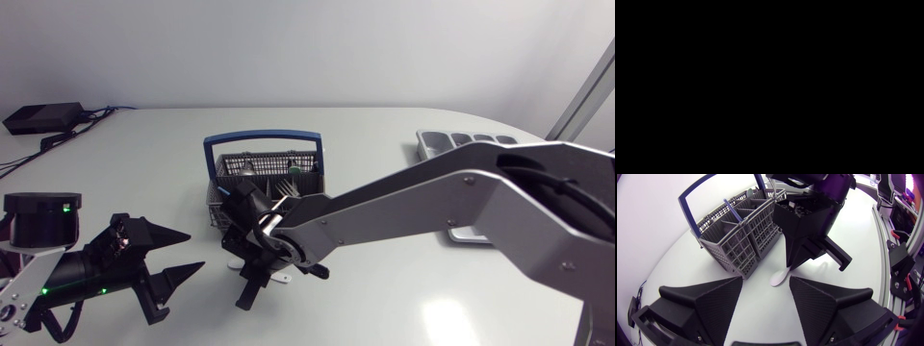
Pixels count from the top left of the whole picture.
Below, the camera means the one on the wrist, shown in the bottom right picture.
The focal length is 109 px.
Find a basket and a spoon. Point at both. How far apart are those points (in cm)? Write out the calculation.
Basket: at (739, 231), depth ≈ 16.9 cm
Spoon: at (779, 276), depth ≈ 22.1 cm
Offset in the image plane ≈ 11.0 cm
Depth offset = 22.1 - 16.9 = 5.2 cm
Straight-line distance = √(offset in the image plane² + depth offset²) = √(11.0² + 5.2²) = 12.2 cm
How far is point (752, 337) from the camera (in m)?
0.149
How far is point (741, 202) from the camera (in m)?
0.238
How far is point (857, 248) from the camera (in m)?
0.211
